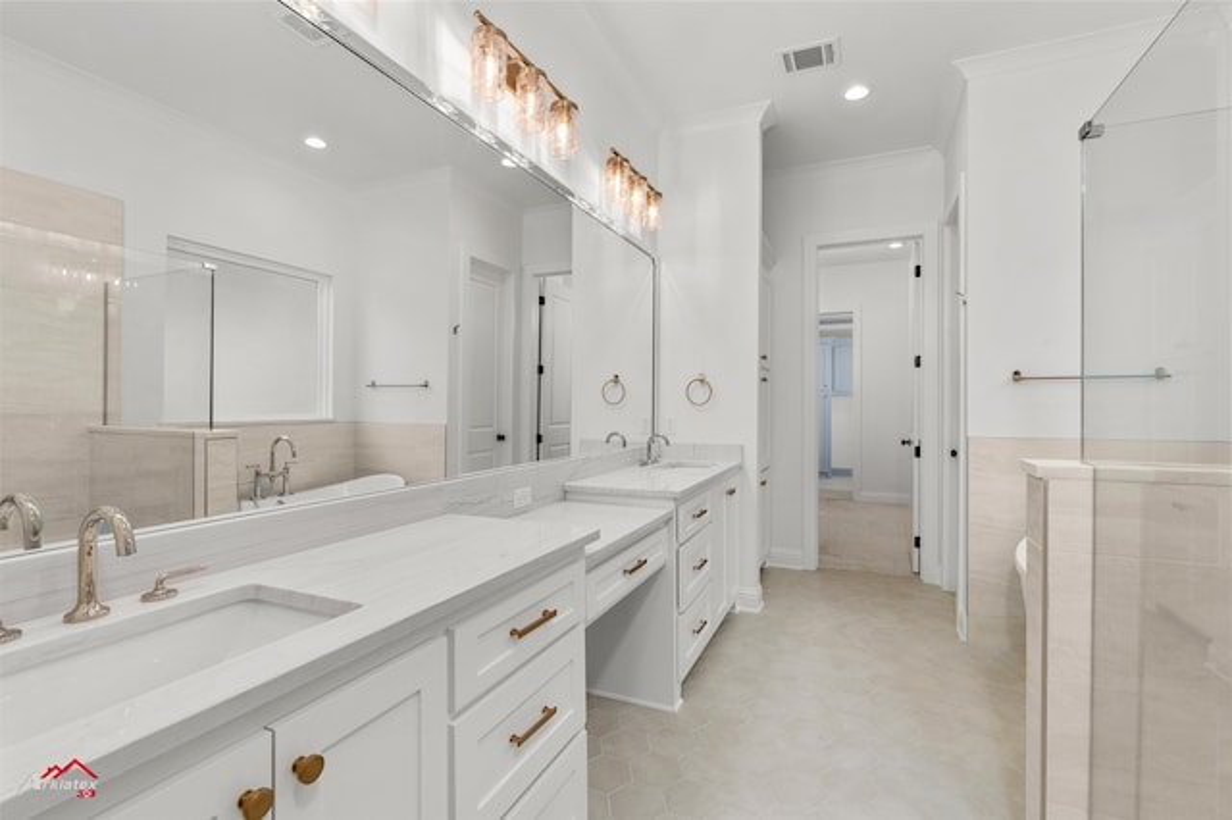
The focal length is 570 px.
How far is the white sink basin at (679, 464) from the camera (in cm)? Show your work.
Opposite edges: (645, 464), (715, 464)
True size ≈ 39.0 cm
Size in pixels = 715 − 645 = 70 px
Distance = focal length × true size ÷ size in pixels = 570 × 39.0 ÷ 70 = 317.6 cm
